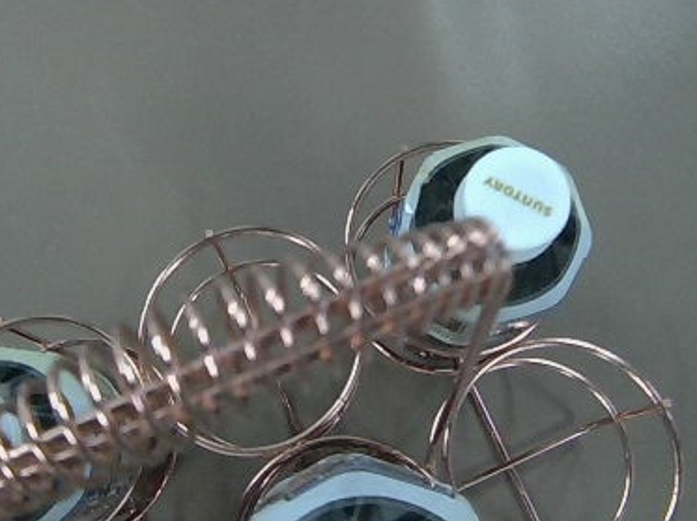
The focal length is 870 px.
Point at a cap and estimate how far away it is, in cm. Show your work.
Pixel: (514, 187)
Opposite edges: (475, 165), (559, 230)
Span in pixels = √((559 − 475)² + (230 − 165)²) = 106 px
Actual span ≈ 3.3 cm
Distance = focal length × actual span ÷ span in pixels = 870 × 3.3 ÷ 106 = 27.1 cm
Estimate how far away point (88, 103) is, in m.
0.482
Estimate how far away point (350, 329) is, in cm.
23.4
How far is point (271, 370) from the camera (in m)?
0.232
